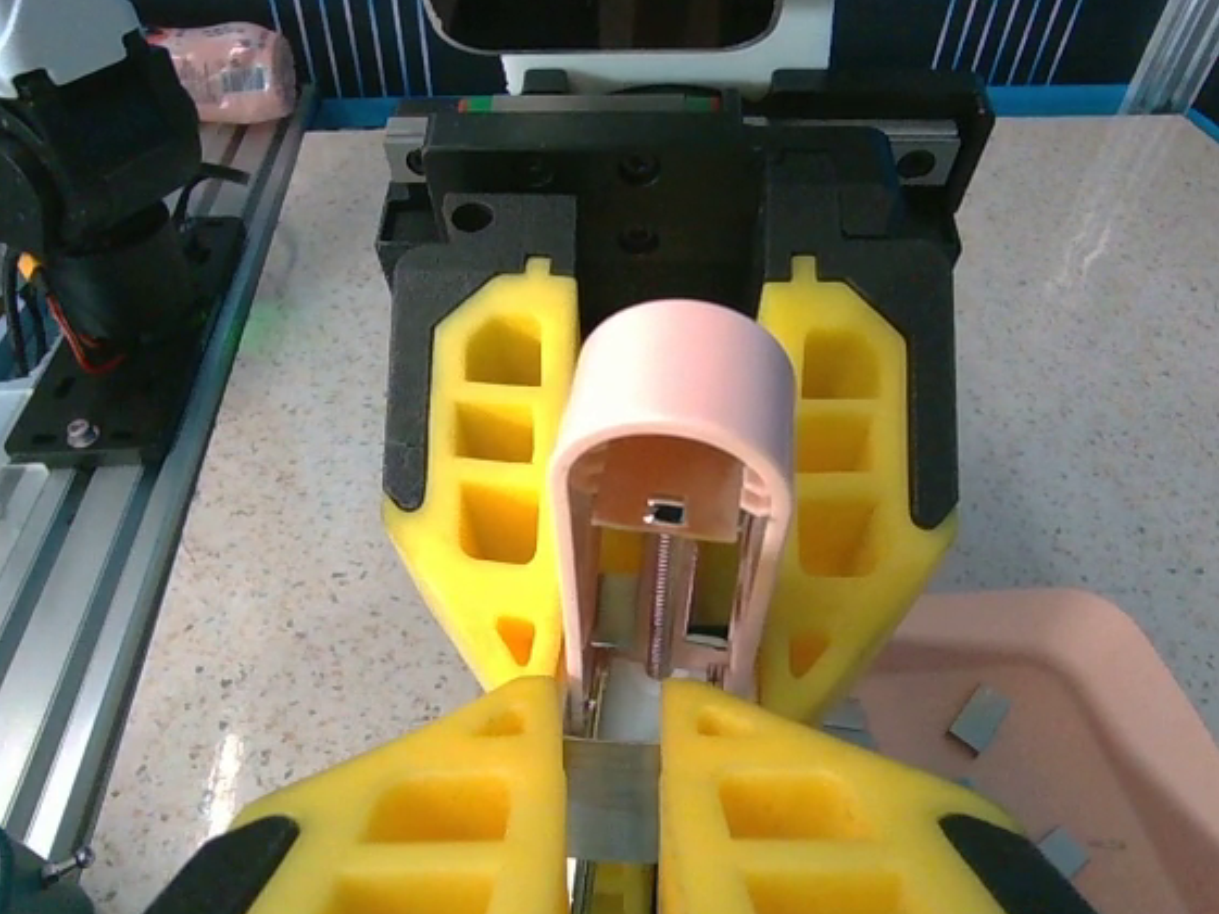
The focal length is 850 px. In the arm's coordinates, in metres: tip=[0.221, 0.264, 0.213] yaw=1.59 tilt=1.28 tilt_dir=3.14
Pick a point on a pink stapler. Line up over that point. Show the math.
Pink stapler: pixel (674, 404)
Spot straight below the gripper: (612, 735)
Offset right in the image ≈ 0.003 m
Offset up in the image ≈ 0.008 m
Image right, in the arm's axes = (cos(yaw), sin(yaw)) = (cos(1.59), sin(1.59)) = (-0.019, 1.000)
Image up, in the arm's axes = (-sin(yaw), cos(yaw)) = (-1.000, -0.019)
Move = offset right · image right + offset up · image up = 0.003 · (-0.019, 1.000) + 0.008 · (-1.000, -0.019) = (-0.008, 0.003) m
Target = tip + move = (0.221, 0.264) + (-0.008, 0.003) = (0.213, 0.267) m
Distance to move = √((-0.008)² + 0.003²) = 0.009 m
Lined up before the move (within 0.02 m)? 0.009 < 0.02, so yes
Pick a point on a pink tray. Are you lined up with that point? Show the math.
Pink tray: pixel (1120, 708)
Spot straight below the gripper: (612, 735)
Offset right in the image ≈ 0.191 m
Offset up in the image ≈ 0.100 m
Image right, in the arm's axes = (cos(yaw), sin(yaw)) = (cos(1.59), sin(1.59)) = (-0.019, 1.000)
Image up, in the arm's axes = (-sin(yaw), cos(yaw)) = (-1.000, -0.019)
Move = offset right · image right + offset up · image up = 0.191 · (-0.019, 1.000) + 0.100 · (-1.000, -0.019) = (-0.104, 0.189) m
Target = tip + move = (0.221, 0.264) + (-0.104, 0.189) = (0.117, 0.453) m
Distance to move = √((-0.104)² + 0.189²) = 0.216 m
Lined up (within 0.02 m)? 0.216 ≥ 0.02, so no
